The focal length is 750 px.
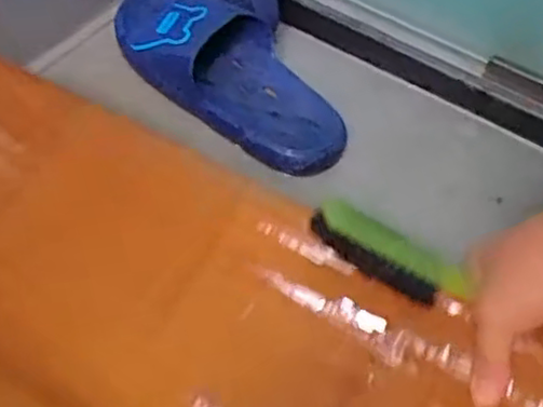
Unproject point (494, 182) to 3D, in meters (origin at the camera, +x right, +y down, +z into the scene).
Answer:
(0.205, -0.019, 0.684)

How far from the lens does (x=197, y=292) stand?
0.466 meters

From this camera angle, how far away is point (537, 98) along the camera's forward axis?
708 millimetres

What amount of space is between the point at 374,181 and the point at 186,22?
23.3cm

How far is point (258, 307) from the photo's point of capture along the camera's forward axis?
1.518 feet

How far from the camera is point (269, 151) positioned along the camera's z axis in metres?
0.664

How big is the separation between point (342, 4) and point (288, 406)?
1.467 feet

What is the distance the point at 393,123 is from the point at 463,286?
1.028 ft

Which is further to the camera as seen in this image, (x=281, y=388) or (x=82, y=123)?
(x=82, y=123)

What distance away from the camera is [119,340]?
0.468 meters

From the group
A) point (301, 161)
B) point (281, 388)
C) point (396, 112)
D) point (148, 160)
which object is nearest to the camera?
point (281, 388)

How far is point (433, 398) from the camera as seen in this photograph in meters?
0.432

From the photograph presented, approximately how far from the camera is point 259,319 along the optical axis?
46.1cm

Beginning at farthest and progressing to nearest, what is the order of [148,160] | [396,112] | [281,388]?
[396,112], [148,160], [281,388]

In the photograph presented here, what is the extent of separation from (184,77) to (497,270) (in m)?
0.375

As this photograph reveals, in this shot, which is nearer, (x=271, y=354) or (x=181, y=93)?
(x=271, y=354)

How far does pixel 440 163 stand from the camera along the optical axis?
69.3 centimetres

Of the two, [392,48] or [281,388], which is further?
[392,48]

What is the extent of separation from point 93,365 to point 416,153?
36.3 cm

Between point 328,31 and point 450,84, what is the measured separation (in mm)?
138

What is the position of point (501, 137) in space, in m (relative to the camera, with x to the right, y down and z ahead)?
(0.220, -0.063, 0.708)

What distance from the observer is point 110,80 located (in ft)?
2.355

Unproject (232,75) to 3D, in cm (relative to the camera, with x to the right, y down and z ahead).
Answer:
(-3.7, -12.2, 70.8)
